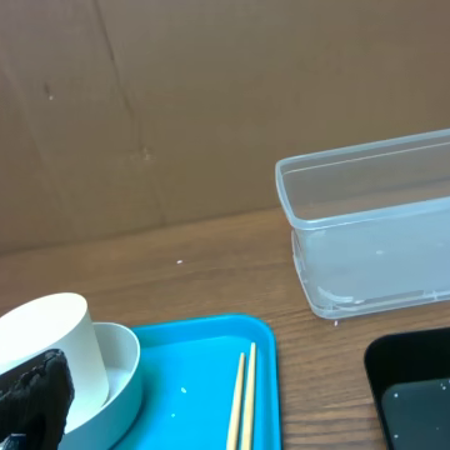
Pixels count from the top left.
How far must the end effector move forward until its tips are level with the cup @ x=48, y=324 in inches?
Roughly 6.3 in

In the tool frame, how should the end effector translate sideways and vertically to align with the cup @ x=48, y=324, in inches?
Left 6.1 in; down 4.6 in

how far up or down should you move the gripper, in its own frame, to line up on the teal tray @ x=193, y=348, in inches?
Down 7.4 in

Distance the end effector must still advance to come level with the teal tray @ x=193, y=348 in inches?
Roughly 8.6 in

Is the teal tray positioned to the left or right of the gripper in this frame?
Left

